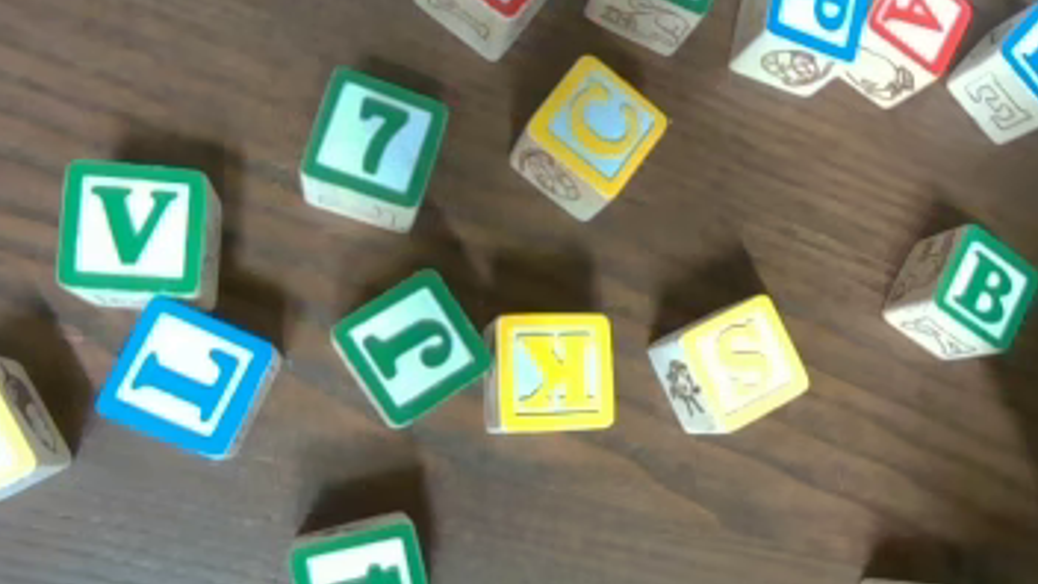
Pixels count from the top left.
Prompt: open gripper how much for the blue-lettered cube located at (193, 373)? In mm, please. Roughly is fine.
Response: 32 millimetres

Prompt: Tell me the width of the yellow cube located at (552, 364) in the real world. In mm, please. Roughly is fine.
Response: 32 millimetres

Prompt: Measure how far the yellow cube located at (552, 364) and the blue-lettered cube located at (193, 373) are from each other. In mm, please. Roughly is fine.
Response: 86 millimetres

